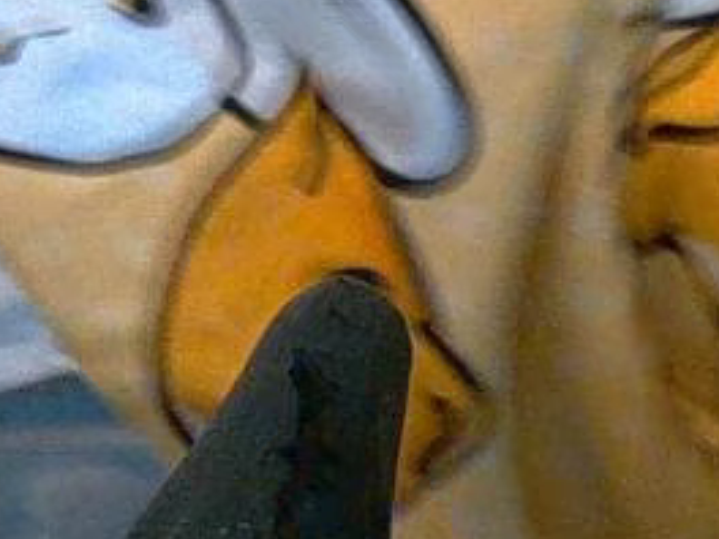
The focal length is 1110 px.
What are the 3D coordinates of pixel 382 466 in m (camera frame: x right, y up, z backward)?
(0.002, -0.015, -0.084)

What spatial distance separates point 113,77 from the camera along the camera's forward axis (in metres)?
0.430

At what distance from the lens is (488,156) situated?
0.346m

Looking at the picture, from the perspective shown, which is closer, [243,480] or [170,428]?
[243,480]

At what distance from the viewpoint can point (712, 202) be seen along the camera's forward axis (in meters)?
0.336

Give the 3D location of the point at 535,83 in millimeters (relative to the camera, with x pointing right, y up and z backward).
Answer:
(56, 60, -349)

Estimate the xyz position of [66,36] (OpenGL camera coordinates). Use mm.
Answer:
(-113, 91, -448)

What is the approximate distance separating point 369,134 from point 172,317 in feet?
0.315

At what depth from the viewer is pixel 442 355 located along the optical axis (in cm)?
35.0

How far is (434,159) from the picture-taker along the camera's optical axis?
351 millimetres

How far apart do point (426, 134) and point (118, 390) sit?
0.480 ft

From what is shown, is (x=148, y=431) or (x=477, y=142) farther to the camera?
(x=148, y=431)

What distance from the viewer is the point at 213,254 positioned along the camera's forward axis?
1.303 ft

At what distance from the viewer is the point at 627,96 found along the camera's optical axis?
36.0 cm

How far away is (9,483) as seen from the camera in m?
0.492

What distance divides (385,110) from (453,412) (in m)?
0.101

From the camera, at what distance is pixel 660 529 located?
15.48 inches

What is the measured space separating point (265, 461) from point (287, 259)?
31.3cm

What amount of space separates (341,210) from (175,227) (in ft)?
0.209

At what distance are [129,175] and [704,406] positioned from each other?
0.718ft

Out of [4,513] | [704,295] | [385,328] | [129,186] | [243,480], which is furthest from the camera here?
[4,513]

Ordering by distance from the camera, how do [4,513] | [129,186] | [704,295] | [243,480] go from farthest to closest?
[4,513]
[129,186]
[704,295]
[243,480]
